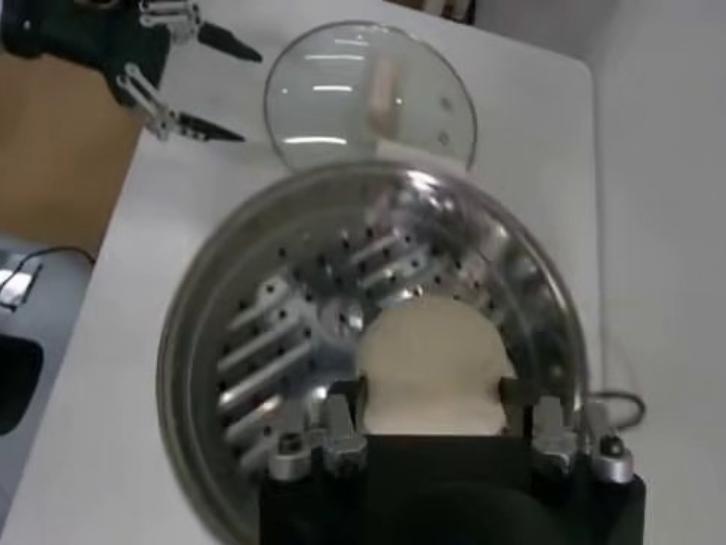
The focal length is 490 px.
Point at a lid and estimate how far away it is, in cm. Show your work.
Position in the image: (338, 62)
Opposite edges: (265, 97), (466, 92)
Size in pixels = √((466 - 265)² + (97 - 92)²) = 201 px
Physical size ≈ 27.1 cm
Distance = focal length × physical size / size in pixels = 490 × 27.1 / 201 = 66.1 cm
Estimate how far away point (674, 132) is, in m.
0.566
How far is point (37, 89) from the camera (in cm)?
127.8
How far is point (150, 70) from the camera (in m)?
0.431
